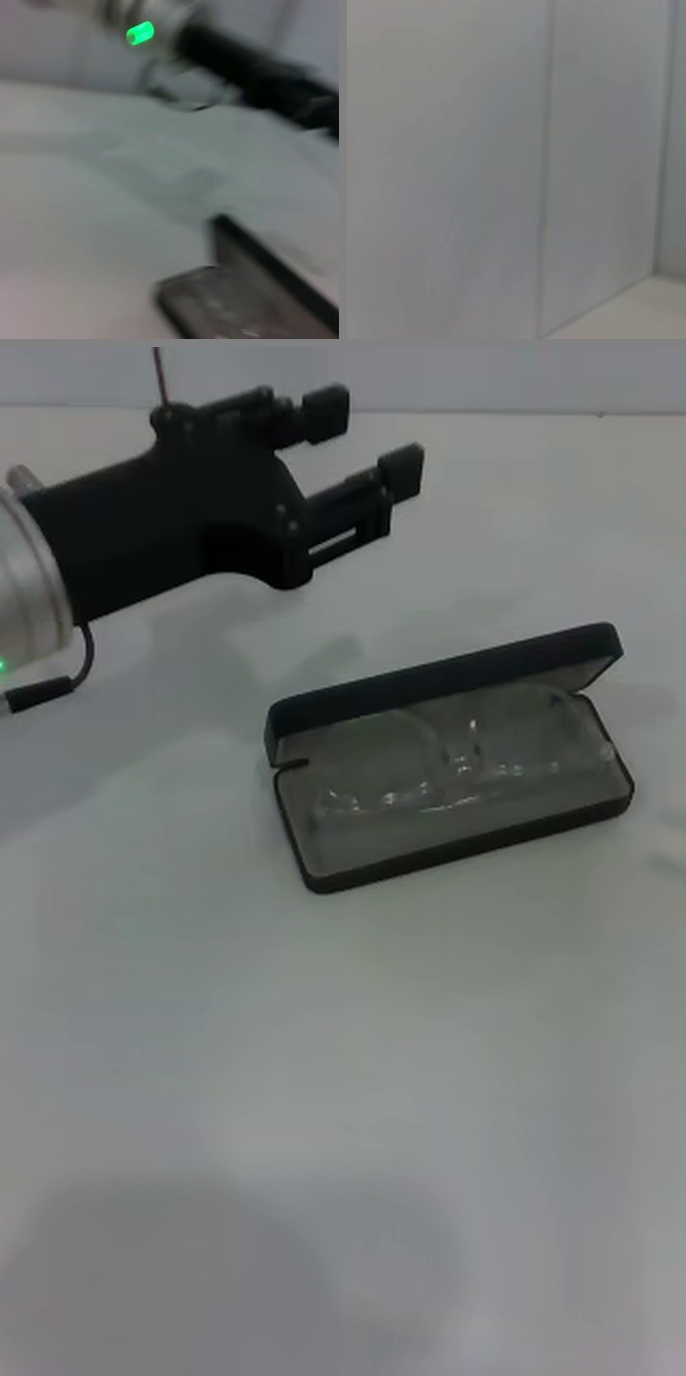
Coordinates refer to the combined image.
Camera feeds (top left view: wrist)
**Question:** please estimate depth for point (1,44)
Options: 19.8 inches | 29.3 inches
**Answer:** 29.3 inches

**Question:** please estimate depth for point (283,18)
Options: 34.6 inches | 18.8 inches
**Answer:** 34.6 inches

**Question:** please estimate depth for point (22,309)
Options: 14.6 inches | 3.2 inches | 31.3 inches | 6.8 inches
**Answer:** 14.6 inches

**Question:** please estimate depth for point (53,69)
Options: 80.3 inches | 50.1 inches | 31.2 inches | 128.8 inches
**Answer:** 31.2 inches

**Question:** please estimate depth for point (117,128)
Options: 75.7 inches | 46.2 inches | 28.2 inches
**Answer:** 28.2 inches

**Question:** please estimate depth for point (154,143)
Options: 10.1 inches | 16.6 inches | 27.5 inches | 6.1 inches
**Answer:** 27.5 inches

